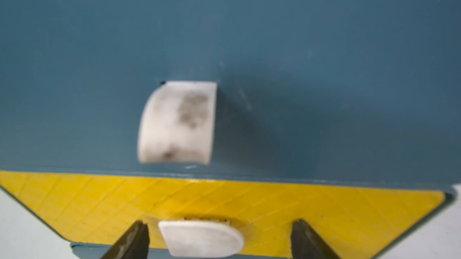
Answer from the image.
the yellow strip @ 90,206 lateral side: left
